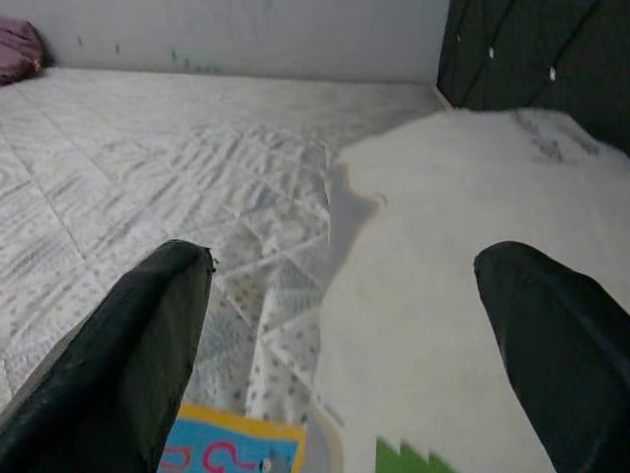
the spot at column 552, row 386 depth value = 7 cm
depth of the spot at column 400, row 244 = 28 cm
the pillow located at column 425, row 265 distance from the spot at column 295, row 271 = 25 cm
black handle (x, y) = no black handle in view
